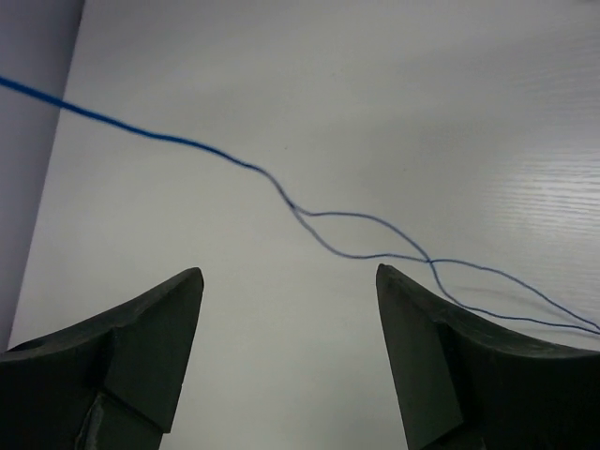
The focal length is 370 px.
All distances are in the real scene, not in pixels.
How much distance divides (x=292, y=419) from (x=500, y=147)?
26.5 centimetres

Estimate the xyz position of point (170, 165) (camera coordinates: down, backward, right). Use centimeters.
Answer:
(-7.6, -45.0, -16.0)

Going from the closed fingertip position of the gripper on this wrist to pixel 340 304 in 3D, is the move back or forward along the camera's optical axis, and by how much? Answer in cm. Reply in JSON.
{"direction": "forward", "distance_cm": 15.2}

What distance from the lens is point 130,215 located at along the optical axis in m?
0.476

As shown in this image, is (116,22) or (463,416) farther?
(116,22)

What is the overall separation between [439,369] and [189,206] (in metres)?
0.373

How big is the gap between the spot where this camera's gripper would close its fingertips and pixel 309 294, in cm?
17.3

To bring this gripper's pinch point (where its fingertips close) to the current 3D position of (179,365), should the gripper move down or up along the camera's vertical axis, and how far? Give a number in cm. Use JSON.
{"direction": "down", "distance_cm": 2.6}

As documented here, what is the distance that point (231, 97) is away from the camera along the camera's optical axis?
41.2cm

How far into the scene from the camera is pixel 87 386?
71mm

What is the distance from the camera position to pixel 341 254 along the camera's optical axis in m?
0.307

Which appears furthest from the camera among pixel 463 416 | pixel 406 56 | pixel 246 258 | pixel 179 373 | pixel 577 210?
pixel 246 258

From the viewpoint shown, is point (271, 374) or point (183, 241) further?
point (183, 241)

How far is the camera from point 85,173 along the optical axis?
0.558 m

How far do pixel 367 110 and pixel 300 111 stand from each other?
71 millimetres

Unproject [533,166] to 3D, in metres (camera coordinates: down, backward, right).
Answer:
(-0.040, -0.242, 0.153)

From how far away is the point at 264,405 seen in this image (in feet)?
1.061

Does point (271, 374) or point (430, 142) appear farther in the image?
point (271, 374)

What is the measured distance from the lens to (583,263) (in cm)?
22.0

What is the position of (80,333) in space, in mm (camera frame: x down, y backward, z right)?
(24, -83, -50)

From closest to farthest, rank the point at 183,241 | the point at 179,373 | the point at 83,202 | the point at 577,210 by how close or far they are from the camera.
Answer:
the point at 179,373
the point at 577,210
the point at 183,241
the point at 83,202

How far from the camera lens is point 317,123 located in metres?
0.342

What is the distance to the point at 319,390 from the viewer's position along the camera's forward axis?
11.76 inches

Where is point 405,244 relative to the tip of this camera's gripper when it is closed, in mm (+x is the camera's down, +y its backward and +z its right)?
(-7, -131, 83)

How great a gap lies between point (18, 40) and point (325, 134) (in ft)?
2.152

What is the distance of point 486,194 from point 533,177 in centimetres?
3.0

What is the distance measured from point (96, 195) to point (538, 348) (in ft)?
1.900
